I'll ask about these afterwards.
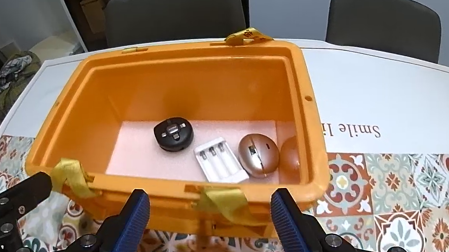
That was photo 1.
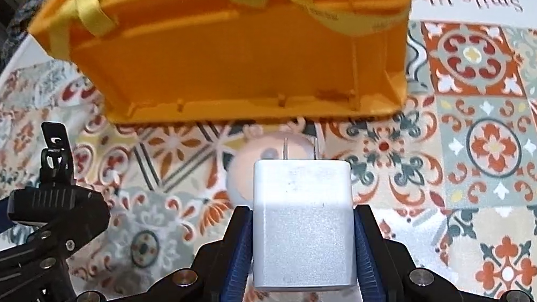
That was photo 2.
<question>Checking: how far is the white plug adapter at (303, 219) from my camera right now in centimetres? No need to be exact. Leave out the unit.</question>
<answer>11</answer>
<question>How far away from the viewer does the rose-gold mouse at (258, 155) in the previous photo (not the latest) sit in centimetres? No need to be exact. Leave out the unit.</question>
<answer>30</answer>
